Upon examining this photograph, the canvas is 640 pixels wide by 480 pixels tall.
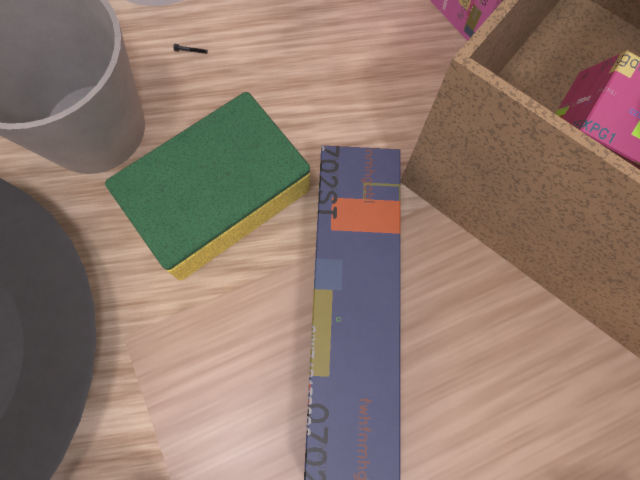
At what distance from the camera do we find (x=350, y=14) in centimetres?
34.4

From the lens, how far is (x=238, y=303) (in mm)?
284

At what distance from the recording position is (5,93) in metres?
0.279

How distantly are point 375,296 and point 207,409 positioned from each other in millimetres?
111

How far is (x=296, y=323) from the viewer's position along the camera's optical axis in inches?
11.07

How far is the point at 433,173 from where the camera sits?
27.2cm

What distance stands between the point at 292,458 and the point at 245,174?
15.4 centimetres

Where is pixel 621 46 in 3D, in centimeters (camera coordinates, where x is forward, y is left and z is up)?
(33.6, -20.5, 13.1)

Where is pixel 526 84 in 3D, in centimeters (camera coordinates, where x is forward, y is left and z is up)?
(32.6, -13.6, 10.2)

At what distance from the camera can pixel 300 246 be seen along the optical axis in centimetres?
29.5

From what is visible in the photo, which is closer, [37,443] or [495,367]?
[37,443]

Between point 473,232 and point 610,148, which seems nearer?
point 610,148

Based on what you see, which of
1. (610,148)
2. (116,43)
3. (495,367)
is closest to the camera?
(610,148)

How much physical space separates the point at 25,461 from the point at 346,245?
0.628ft

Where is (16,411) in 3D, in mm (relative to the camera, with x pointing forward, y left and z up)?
(260, 159, -90)

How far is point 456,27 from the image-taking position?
34.0cm

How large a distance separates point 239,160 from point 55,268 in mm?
117

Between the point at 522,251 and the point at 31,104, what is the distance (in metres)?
0.300

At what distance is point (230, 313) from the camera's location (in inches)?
11.11

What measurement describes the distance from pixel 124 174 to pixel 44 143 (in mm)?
41

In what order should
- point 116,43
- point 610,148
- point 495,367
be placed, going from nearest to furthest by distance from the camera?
1. point 610,148
2. point 116,43
3. point 495,367

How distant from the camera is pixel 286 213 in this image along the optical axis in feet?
0.987
